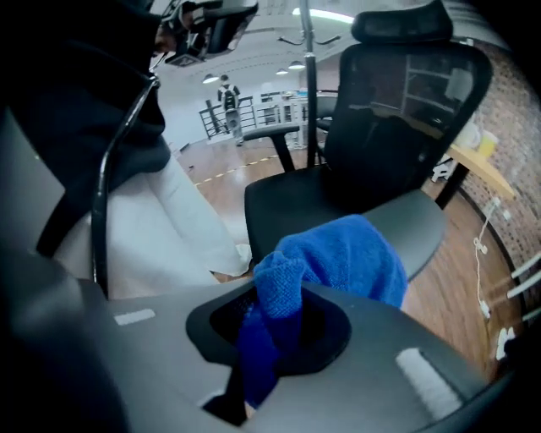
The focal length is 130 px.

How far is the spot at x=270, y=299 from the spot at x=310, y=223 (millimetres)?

355

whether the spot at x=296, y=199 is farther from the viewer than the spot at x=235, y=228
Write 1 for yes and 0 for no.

0

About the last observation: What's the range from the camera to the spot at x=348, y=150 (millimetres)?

423

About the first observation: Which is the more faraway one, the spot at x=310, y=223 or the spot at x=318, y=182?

spot at x=318, y=182

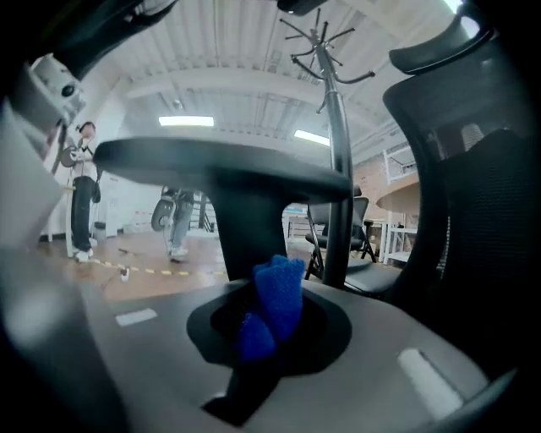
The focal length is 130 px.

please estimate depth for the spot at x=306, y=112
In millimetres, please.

2281

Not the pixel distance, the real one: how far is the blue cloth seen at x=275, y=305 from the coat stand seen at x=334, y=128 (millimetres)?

346

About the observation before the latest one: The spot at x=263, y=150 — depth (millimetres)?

2094

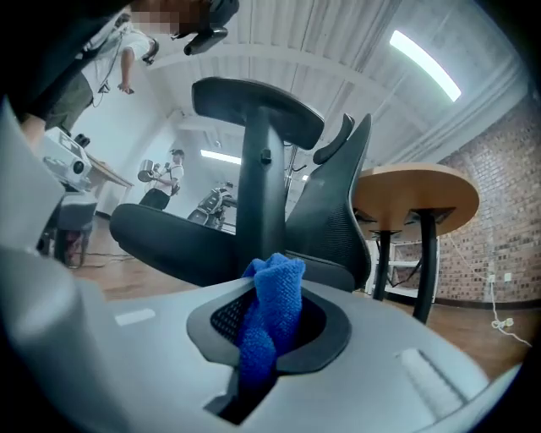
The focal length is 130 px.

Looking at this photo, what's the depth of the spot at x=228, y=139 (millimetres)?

3057

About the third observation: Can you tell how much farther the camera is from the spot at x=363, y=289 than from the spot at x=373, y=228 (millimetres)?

1166

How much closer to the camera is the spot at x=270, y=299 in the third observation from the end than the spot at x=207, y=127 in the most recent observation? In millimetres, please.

2418

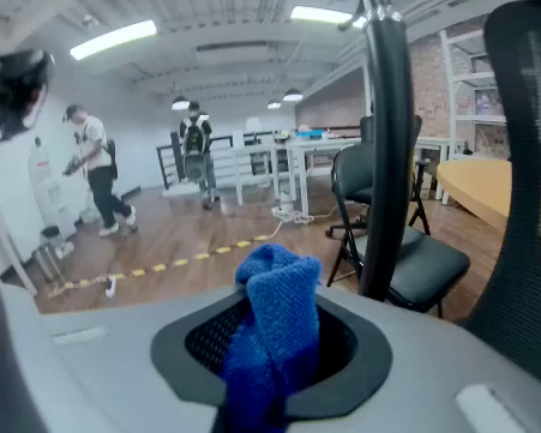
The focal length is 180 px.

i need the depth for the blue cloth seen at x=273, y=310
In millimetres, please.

80

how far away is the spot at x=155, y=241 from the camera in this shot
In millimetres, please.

1566

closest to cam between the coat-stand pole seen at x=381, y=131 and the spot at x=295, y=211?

coat-stand pole seen at x=381, y=131

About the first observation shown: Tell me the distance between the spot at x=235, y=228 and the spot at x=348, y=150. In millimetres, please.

940

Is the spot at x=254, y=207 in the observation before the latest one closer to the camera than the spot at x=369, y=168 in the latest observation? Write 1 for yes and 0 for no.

1

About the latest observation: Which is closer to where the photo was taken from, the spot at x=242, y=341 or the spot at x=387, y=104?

spot at x=242, y=341

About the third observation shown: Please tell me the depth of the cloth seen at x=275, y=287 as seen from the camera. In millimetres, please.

72

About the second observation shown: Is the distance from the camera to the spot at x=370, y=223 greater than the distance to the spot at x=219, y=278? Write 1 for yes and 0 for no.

0

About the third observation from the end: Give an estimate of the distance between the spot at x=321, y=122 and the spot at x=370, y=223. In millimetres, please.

2807

